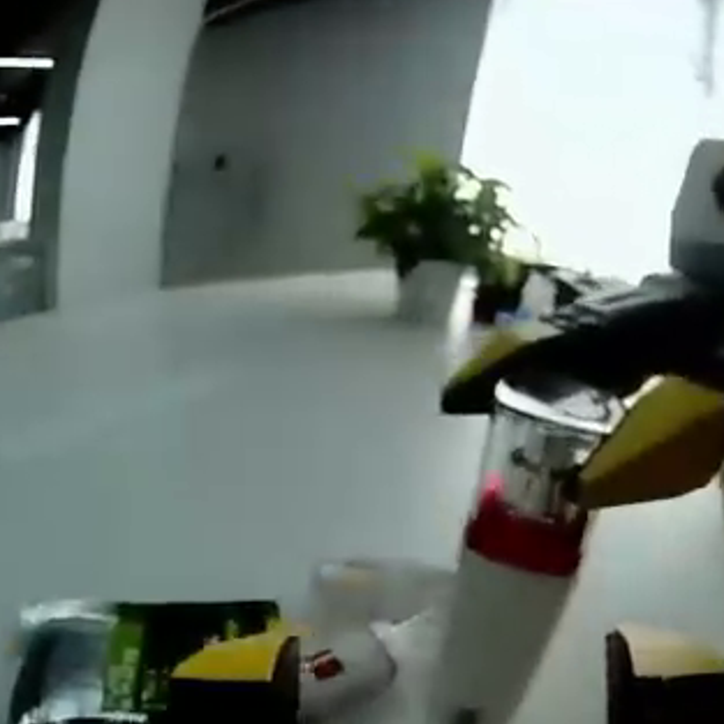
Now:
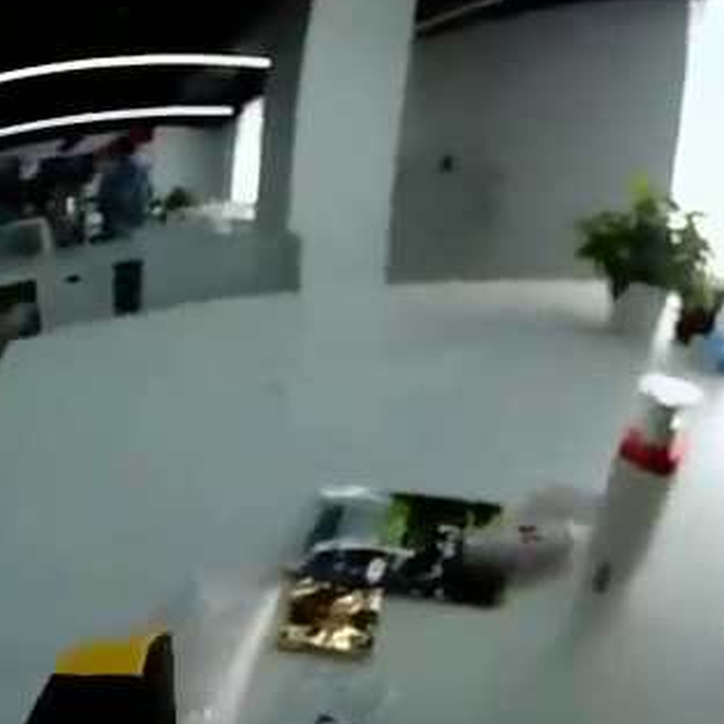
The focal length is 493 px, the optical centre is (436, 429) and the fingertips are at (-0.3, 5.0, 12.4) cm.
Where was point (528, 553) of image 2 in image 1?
[329, 694]
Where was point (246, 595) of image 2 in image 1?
out of view
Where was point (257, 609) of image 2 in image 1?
out of view
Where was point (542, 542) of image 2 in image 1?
[345, 672]
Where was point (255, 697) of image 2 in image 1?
out of view
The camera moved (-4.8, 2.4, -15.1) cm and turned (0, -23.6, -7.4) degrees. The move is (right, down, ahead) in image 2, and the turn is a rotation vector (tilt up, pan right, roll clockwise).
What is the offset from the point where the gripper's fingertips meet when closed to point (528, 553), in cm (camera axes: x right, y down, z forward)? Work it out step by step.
Same point in image 1: (329, 694)
Lens distortion: too large to triangulate
Depth ~ 33.9 cm
Right of the camera ~ 6.6 cm
Down from the camera ~ 8.9 cm
From the fingertips = (right, down, depth) - fingertips = (6.6, 8.9, 33.9) - (-0.3, 5.0, 12.4) = (6.9, 3.9, 21.5) cm
If I closed now, would that point be between the fingertips? no
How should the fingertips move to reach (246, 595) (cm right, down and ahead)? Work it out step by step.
Same point in image 1: out of view, so can't triangulate
Depth ~ 29.5 cm
Right of the camera ~ -12.6 cm
Down from the camera ~ 11.0 cm
From the fingertips = (right, down, depth) - fingertips = (-12.6, 11.0, 29.5) - (-0.3, 5.0, 12.4) = (-12.3, 6.0, 17.1) cm
If I closed now, would that point be between the fingertips? no
